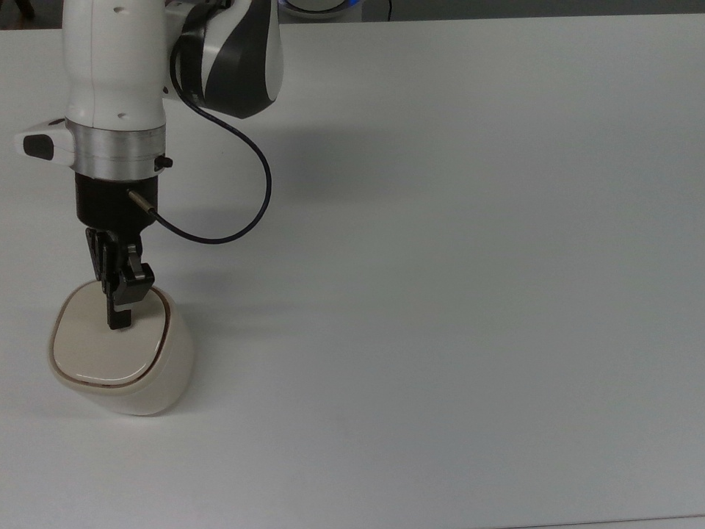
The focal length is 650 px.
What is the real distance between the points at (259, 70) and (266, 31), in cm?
3.9
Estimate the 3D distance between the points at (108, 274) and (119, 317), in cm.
5.7
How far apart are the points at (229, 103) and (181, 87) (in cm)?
4.8
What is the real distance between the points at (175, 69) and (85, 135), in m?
0.109
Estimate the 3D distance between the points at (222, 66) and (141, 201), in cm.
14.9
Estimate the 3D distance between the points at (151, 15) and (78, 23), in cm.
5.8
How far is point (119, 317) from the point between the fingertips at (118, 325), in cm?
2.5
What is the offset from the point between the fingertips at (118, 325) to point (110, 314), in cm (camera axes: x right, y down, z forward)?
-0.1, -1.4, -2.0
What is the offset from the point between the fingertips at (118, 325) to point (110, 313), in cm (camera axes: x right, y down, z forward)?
-0.1, -1.5, -2.0
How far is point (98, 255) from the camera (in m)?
0.668
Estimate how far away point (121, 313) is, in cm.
69.0
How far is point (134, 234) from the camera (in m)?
0.632
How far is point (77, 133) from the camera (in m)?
0.577
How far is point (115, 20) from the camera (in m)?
0.534
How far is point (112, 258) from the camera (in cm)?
65.1
